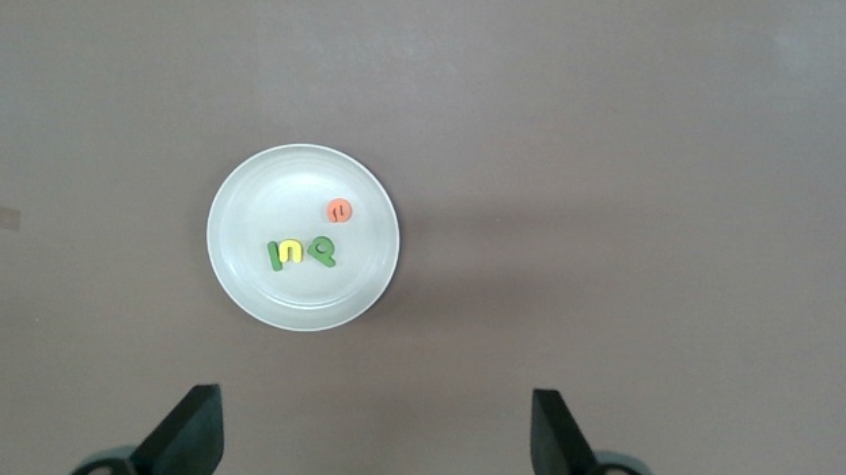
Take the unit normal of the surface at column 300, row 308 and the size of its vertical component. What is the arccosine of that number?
31°
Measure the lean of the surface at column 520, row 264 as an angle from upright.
90°
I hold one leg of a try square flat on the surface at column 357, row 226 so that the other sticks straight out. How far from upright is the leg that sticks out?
3°
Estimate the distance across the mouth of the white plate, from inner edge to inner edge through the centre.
7 inches
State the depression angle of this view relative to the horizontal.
78°
